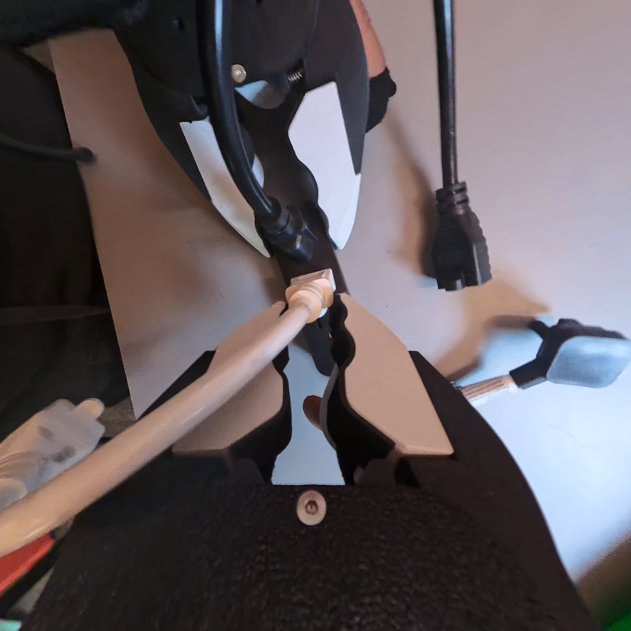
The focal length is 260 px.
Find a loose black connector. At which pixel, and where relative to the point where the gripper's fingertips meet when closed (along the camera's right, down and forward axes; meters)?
(457, 245), offset (0.086, -0.034, 0.016)

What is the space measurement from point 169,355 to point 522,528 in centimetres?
24.8

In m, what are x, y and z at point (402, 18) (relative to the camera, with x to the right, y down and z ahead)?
(0.055, -0.190, 0.169)

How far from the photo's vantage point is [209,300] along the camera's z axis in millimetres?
219

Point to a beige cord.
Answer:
[198, 398]

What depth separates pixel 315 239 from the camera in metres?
0.158

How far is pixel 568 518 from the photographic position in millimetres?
198

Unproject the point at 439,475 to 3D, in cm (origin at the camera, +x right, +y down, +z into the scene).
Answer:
(2.7, 3.4, 5.7)

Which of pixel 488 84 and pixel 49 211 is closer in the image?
pixel 488 84

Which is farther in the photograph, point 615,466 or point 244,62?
point 615,466

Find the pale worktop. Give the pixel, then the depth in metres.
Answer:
(512, 136), 0.169 metres

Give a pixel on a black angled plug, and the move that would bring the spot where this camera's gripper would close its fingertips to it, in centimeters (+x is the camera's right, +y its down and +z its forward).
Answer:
[577,355], offset (14.4, 3.0, 0.1)

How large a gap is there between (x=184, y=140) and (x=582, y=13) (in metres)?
0.239

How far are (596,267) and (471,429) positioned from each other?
0.614 ft

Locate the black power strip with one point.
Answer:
[309,269]

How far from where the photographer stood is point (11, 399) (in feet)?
0.684

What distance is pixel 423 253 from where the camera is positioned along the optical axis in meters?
0.187

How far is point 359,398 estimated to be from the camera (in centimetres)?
7.4

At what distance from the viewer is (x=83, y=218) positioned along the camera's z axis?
224 mm

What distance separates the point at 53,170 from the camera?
20.7 cm

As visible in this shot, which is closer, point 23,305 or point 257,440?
point 257,440

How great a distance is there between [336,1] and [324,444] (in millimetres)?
253
